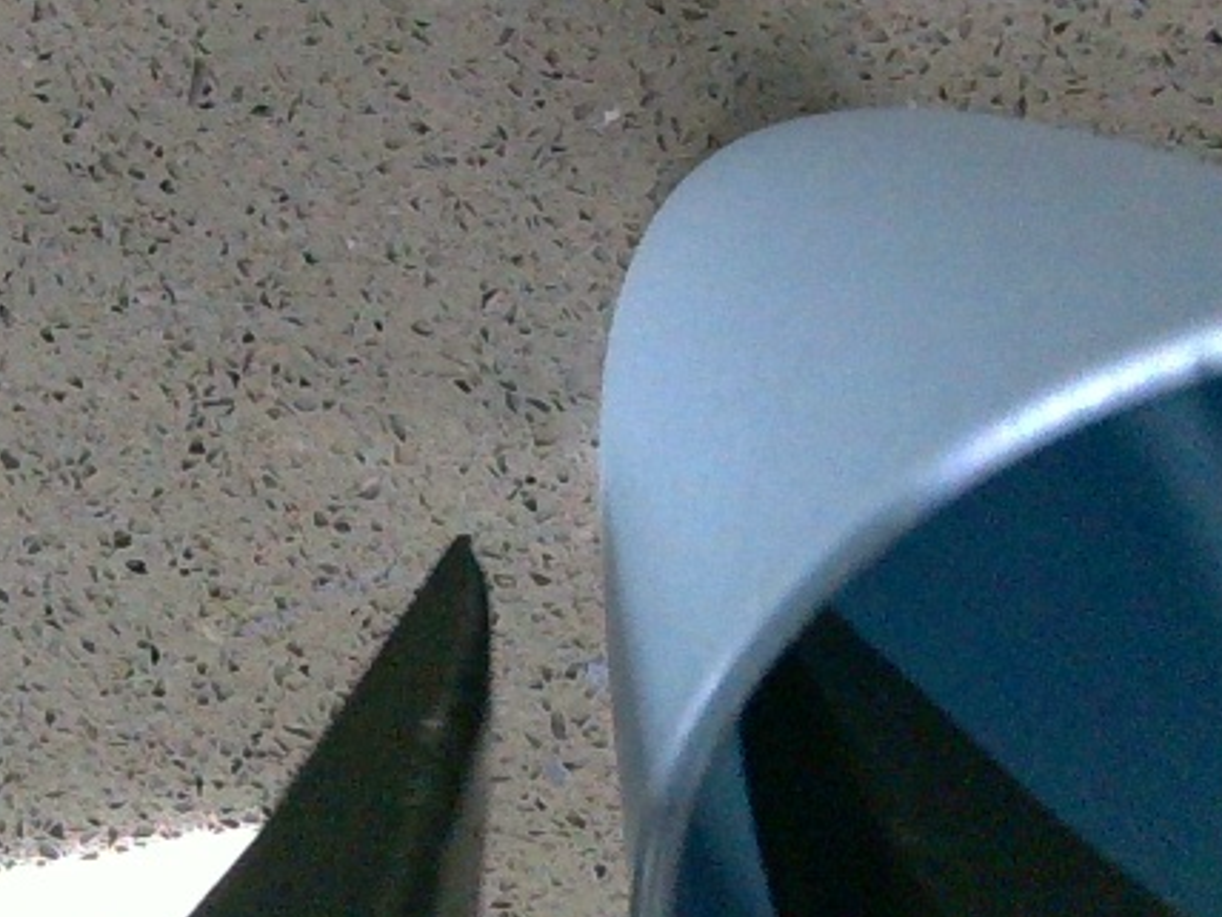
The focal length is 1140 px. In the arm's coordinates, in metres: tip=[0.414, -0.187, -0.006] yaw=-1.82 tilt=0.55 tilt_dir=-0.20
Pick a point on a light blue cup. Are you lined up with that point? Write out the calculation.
Light blue cup: at (1026, 395)
Going straight down, the gripper lands at: (546, 484)
Gap right in the picture ~ 0.023 m
Gap up in the picture ~ 0.017 m
Picture right, in the arm's axes = (cos(yaw), sin(yaw)) = (cos(-1.82), sin(-1.82)) = (-0.247, -0.969)
Picture up, in the arm's axes = (-sin(yaw), cos(yaw)) = (0.969, -0.247)
Move = gap right * picture right + gap up * picture up = 0.023 * (-0.247, -0.969) + 0.017 * (0.969, -0.247) = (0.011, -0.026) m
New position = tip + move = (0.414, -0.187) + (0.011, -0.026) = (0.425, -0.213) m
Distance to move = sqrt(0.011**2 + (-0.026)**2) = 0.028 m
Lined up (within 0.02 m)? 0.028 >= 0.02, so no
